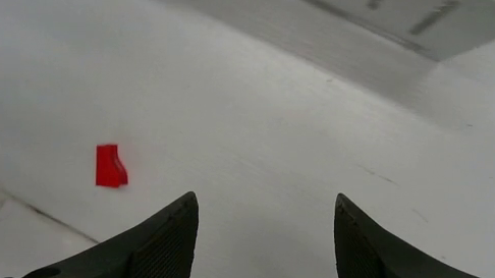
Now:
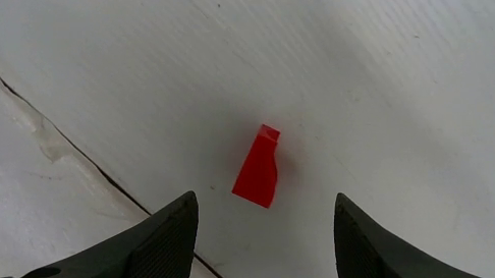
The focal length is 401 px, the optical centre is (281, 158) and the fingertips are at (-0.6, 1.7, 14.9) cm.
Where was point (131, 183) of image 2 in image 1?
[49, 207]
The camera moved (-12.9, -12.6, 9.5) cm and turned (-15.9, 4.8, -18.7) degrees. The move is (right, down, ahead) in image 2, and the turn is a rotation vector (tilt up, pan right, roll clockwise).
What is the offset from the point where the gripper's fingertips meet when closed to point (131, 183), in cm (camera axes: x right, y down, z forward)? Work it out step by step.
In image 1: (49, 207)
Lens distortion: small
Corrected for the turn = (49, 207) rotated by (15.9, -4.8, 18.7) degrees = (9, 6)
Disparity in y = 6 - 183 = -177 px
Pixels from centre = 6 - 158 = -152 px
Depth = (focal length · move down - pixels from centre · move ahead) / disparity = (401 · (-12.6) - (-152) · 9.5) / (-177) = (-5052.6 - (-1444)) / (-177) = -3608.6 / (-177) = 20.4 cm
Right of the camera = (x - centre x) · depth / focal length = (131 - 281) · 20.4 / 401 = -7.6 cm
Down from the camera = (y - centre y) · depth / focal length = (183 - 158) · 20.4 / 401 = 1.3 cm
Offset = (right, down, depth) - fingertips = (-7.6, 1.3, 20.4) - (-0.6, 1.7, 14.9) = (-7.0, -0.4, 5.5) cm
Between the fingers? no
